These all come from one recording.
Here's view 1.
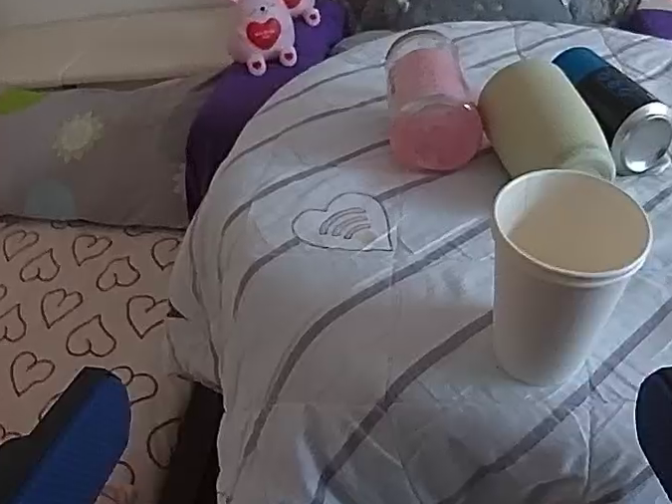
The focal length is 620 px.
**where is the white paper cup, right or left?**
right

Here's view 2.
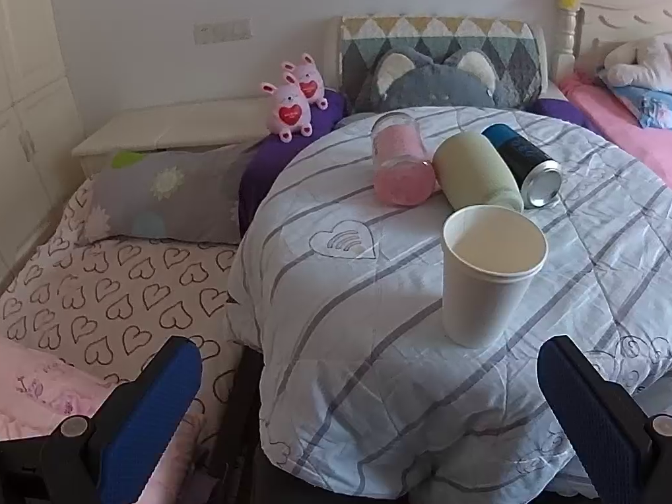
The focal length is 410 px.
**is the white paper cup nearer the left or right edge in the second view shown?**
right

